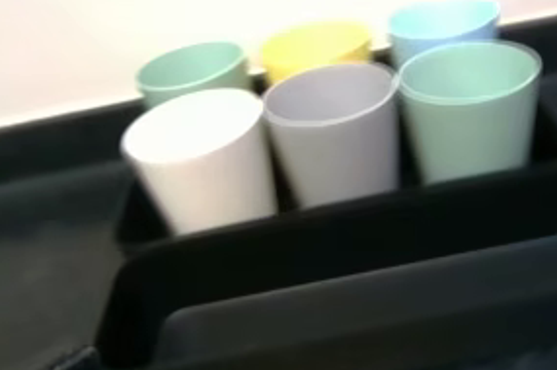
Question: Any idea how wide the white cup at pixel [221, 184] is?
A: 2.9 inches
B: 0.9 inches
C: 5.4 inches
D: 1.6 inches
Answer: A: 2.9 inches

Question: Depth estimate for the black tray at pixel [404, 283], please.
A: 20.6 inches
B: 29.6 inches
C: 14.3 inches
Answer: C: 14.3 inches

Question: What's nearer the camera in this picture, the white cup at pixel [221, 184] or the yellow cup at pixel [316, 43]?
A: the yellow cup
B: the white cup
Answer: B: the white cup

